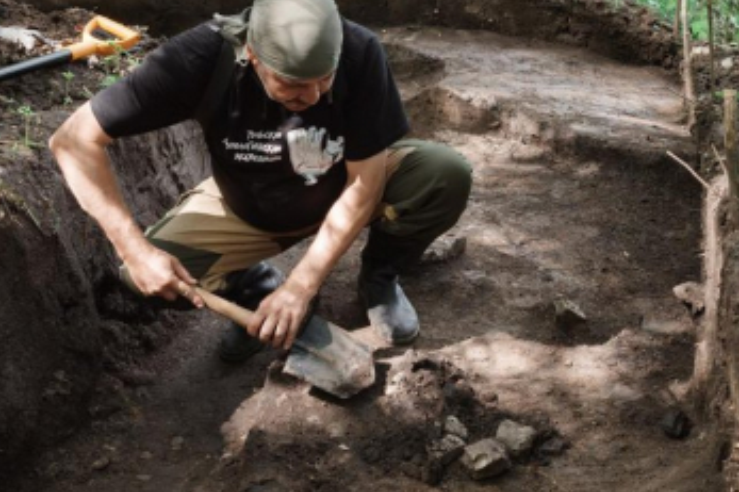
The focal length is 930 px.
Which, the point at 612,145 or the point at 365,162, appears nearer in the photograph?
the point at 365,162

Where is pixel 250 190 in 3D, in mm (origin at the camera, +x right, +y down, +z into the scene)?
(-415, -196, 3271)

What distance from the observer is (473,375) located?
318cm

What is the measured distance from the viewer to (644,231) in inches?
166

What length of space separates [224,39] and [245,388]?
1.25 metres

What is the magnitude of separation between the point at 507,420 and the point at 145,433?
122 centimetres

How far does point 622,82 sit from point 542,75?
51 cm

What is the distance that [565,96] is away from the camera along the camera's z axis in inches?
205

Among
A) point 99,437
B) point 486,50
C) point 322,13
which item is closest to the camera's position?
point 322,13

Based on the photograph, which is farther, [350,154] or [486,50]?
[486,50]

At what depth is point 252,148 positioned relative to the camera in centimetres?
312

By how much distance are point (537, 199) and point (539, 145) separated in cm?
46

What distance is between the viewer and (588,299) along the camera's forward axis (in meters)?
3.72

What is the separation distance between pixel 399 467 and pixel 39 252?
56.0 inches

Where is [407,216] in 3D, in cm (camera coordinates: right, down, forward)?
(15, -11, 351)

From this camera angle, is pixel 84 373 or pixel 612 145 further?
pixel 612 145

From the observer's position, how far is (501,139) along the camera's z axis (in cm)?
503

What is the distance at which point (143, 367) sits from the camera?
357cm

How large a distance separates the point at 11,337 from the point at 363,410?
112 centimetres

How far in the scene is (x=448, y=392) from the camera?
3.02m

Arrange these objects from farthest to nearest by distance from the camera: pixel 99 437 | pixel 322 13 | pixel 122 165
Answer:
pixel 122 165, pixel 99 437, pixel 322 13

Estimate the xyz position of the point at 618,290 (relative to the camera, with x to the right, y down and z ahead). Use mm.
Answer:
(1025, 183, 3797)

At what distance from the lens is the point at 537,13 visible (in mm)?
6348
